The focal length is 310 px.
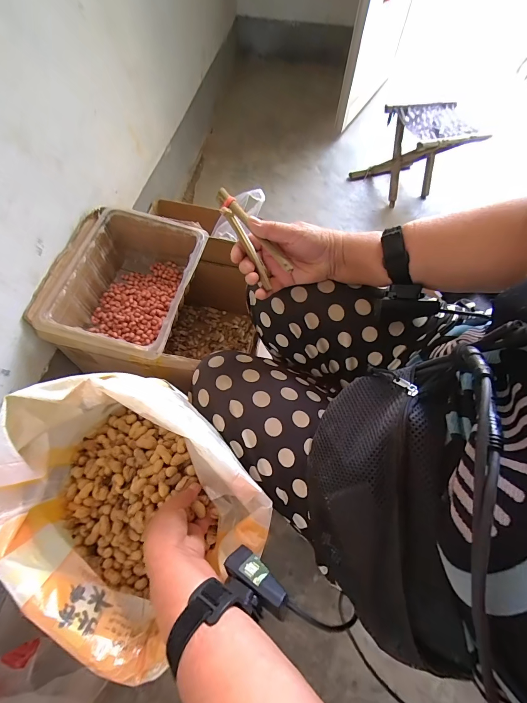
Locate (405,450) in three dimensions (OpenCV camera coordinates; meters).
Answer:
(0.126, 0.088, 0.273)

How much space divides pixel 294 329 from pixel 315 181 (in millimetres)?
1211

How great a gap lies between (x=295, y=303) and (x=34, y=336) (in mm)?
500

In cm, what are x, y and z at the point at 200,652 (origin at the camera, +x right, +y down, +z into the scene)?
(-4.7, 22.5, 22.9)

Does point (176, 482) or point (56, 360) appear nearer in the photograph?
point (176, 482)

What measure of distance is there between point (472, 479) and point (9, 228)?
68.3 centimetres

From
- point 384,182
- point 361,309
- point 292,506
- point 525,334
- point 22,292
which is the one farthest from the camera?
point 384,182

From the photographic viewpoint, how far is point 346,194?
1.332 metres

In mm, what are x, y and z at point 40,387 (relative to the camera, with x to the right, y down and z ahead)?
(-248, 40, 340)

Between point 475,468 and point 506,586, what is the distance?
0.058m

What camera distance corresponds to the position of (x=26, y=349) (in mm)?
564

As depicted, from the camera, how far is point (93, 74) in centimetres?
64.9

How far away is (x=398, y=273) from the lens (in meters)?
0.358

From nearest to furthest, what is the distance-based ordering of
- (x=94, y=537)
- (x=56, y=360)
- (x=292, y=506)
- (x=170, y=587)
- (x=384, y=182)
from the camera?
(x=170, y=587), (x=292, y=506), (x=94, y=537), (x=56, y=360), (x=384, y=182)

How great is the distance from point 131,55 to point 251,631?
3.695ft

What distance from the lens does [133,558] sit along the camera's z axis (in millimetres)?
450

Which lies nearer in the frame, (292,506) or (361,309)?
(292,506)

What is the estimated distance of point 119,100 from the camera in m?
0.752

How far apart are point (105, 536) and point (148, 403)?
26.4cm

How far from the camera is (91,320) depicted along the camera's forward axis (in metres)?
0.673

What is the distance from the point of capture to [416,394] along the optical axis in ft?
0.903

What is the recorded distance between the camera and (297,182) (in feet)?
4.443

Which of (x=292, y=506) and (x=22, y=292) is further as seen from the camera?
(x=22, y=292)
